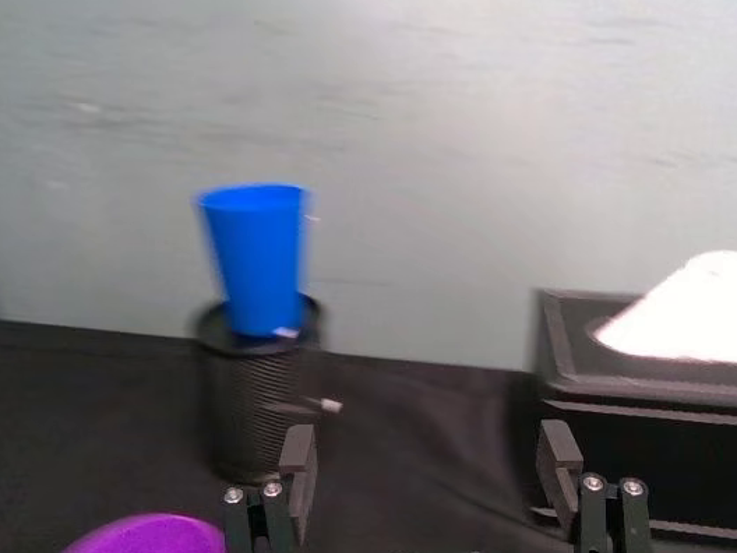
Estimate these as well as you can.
Operator: How much further from the camera does the surface at (x=155, y=275) appear to be than the surface at (x=311, y=465), in cm? A rough figure will do.
Robot: 68
Operator: How far is the surface at (x=519, y=517) from me, looking through this camera, in cm? A rough figure will do.
Robot: 32
Operator: how much further is the surface at (x=370, y=282) than the surface at (x=568, y=66) from the cam
(Unit: cm) A rough figure will do.
Robot: 16
Operator: For this image, determine the depth of the surface at (x=214, y=151). (Unit: cm) A rough figure will do.
Robot: 74
